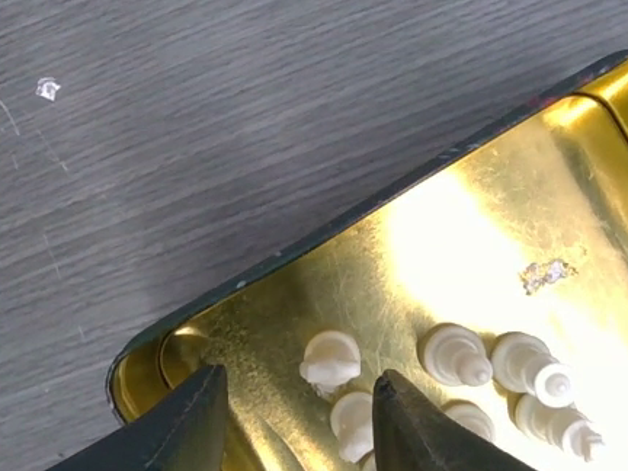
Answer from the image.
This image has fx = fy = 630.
Along the approach vector, what's the offset from the TCP to the gold tray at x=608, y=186? Reply in plain English.

The remaining forward travel before the fingers are even with the gold tray is 7.5 cm.

How far past the fingertips, in the pointing direction, is the cream-white pawn at x=454, y=351? Reply in plain English.

Looking down the gripper's axis, the fingertips are behind the cream-white pawn at x=454, y=351 by 3.2 cm.

How far is the gold tray displaced sideways from the gripper fingers? Reply in plain English.

Lining my fingers up with the gold tray takes a sideways move of 10.0 cm right.

